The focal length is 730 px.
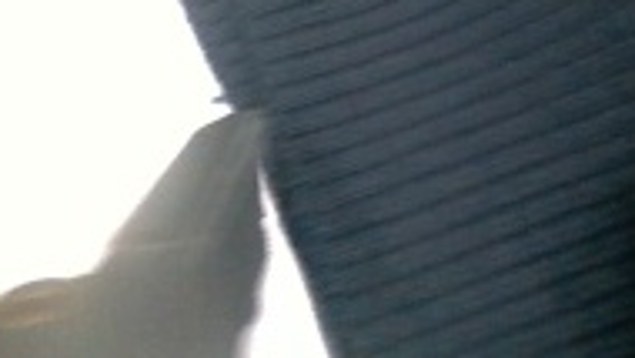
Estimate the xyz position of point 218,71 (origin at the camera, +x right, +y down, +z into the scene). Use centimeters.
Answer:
(-1.5, -1.6, 11.2)

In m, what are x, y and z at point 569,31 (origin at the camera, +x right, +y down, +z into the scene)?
(0.037, -0.022, 0.102)

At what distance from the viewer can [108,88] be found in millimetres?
121

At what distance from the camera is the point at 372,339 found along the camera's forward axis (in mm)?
97

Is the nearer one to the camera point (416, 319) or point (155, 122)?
point (416, 319)

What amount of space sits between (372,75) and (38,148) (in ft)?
0.185

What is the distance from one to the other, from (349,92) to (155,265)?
45 millimetres

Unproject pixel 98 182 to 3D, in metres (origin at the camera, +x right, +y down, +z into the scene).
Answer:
(-0.034, 0.000, 0.119)

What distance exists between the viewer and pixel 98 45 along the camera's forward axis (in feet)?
0.404

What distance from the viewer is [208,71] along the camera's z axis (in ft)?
0.370

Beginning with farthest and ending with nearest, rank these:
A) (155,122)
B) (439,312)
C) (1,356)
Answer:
1. (155,122)
2. (439,312)
3. (1,356)

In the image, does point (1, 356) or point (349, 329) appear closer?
point (1, 356)

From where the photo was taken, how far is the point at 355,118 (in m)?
0.104

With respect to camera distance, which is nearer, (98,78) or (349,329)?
(349,329)

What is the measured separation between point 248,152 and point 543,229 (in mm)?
41

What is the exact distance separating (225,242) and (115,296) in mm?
13

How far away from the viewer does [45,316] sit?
66 millimetres

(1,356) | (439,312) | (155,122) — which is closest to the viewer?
(1,356)

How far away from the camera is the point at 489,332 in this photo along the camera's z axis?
0.095 metres

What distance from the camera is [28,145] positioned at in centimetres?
12.3

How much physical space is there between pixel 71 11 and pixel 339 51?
4.9 centimetres

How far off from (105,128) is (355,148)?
4.3 centimetres

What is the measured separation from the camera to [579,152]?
10.0cm
